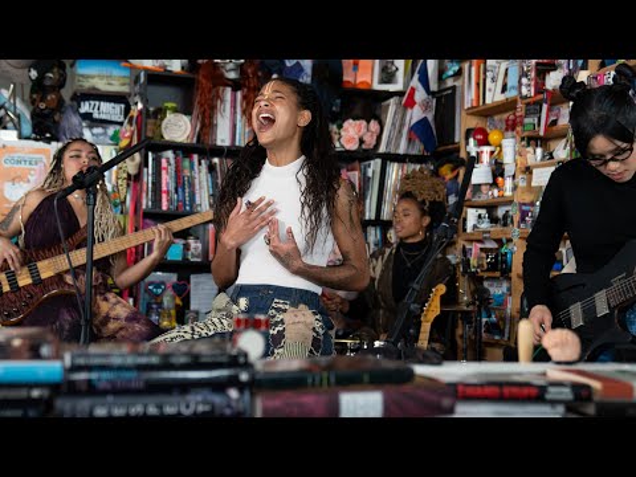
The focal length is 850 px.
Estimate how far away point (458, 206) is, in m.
2.71
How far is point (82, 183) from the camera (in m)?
2.81
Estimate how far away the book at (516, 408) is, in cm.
122.3
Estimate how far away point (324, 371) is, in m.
1.22
